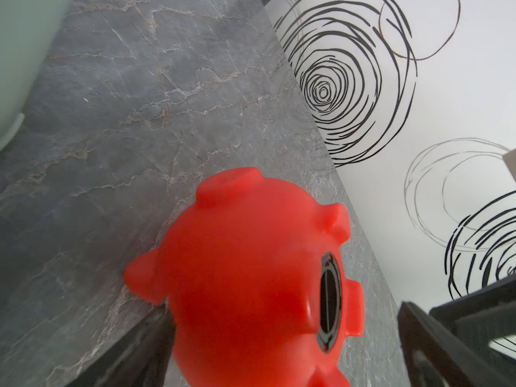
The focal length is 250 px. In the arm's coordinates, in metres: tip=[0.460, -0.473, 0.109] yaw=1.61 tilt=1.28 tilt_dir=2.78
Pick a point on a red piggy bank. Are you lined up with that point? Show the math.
Red piggy bank: at (244, 267)
Spot straight below the gripper: (284, 310)
Gap right in the picture ≈ -0.018 m
Gap up in the picture ≈ 0.013 m
Picture right, in the arm's axes = (cos(yaw), sin(yaw)) = (cos(1.61), sin(1.61)) = (-0.039, 0.999)
Picture up, in the arm's axes = (-sin(yaw), cos(yaw)) = (-0.999, -0.039)
Move = gap right * picture right + gap up * picture up = -0.018 * (-0.039, 0.999) + 0.013 * (-0.999, -0.039) = (-0.012, -0.018) m
Goal = tip + move = (0.460, -0.473) + (-0.012, -0.018) = (0.448, -0.491) m
Distance to move = sqrt((-0.012)^2 + (-0.018)^2) = 0.022 m
Lined up (within 0.02 m)? 0.022 >= 0.02, so no
